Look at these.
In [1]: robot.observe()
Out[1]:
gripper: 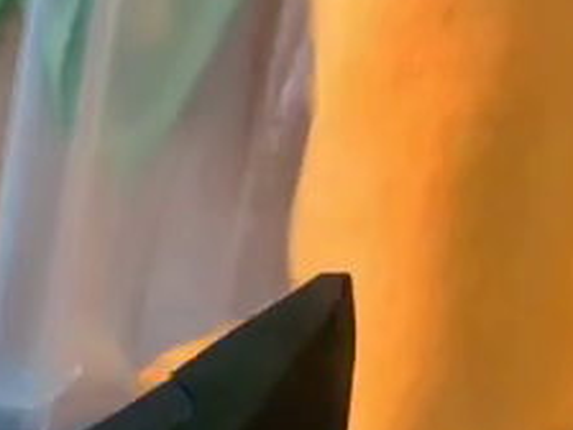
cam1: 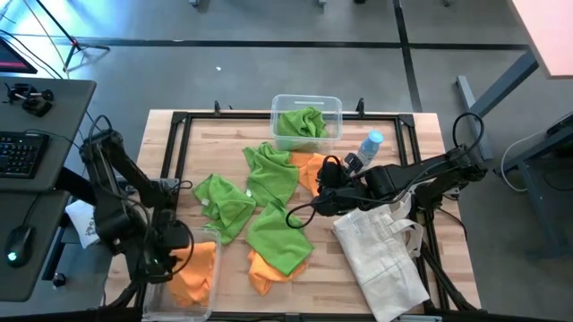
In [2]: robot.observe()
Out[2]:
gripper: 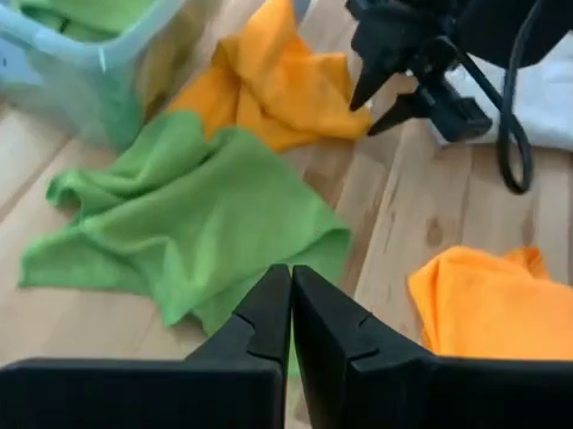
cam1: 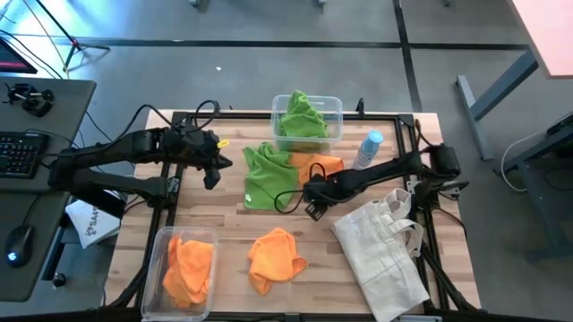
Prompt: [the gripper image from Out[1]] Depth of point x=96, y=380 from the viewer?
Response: Somewhere near 0.314 meters.

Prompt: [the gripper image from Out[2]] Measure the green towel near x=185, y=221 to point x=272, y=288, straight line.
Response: Roughly 0.257 meters.

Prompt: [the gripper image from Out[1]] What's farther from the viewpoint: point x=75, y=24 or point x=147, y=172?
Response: Point x=147, y=172 is further.

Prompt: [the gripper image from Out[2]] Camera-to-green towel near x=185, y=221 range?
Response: That's 0.329 meters.

